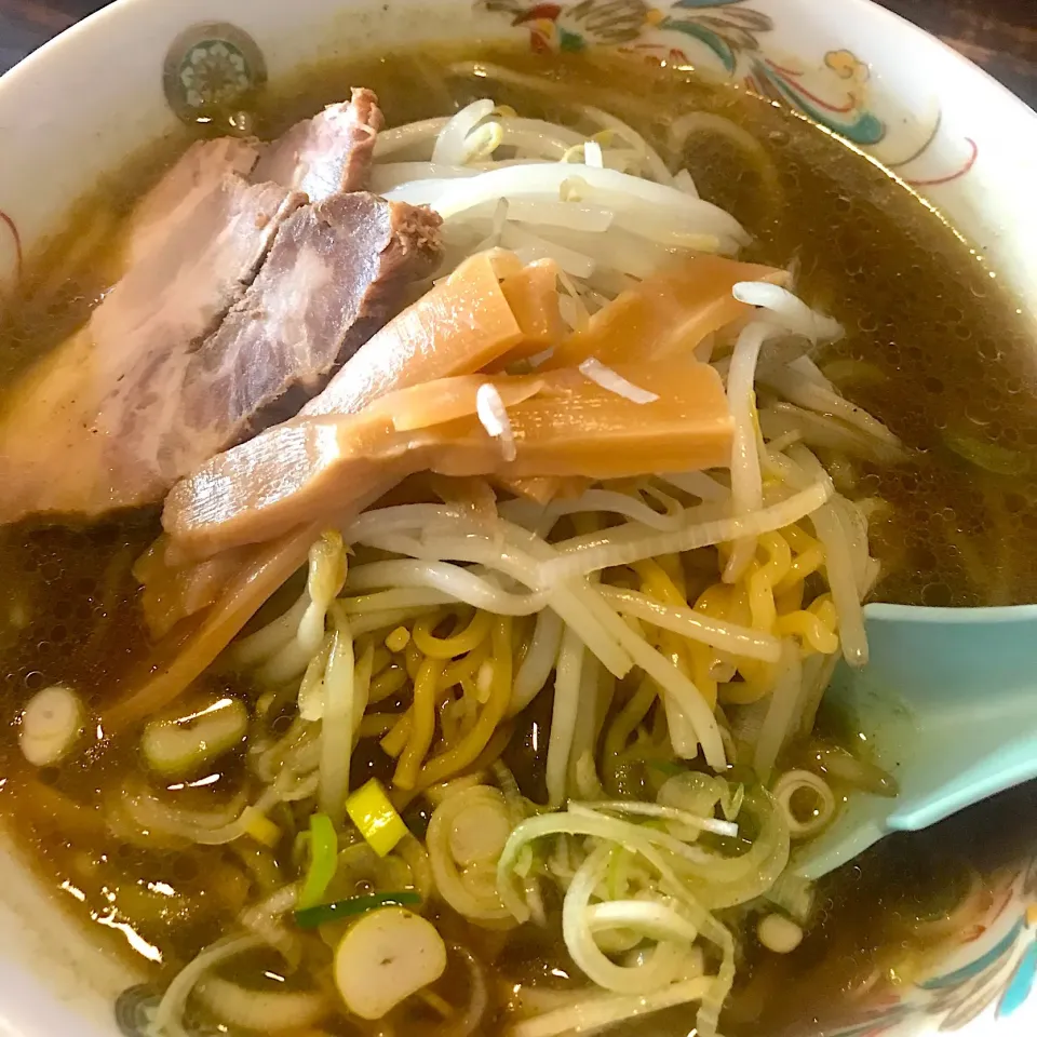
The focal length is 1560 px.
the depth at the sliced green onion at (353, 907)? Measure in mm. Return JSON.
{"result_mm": 258}
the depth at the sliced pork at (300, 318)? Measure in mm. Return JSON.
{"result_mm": 274}
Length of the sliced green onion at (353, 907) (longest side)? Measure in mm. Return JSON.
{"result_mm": 21}
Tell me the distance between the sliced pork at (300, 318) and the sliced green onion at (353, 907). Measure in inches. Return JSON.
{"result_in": 4.0}
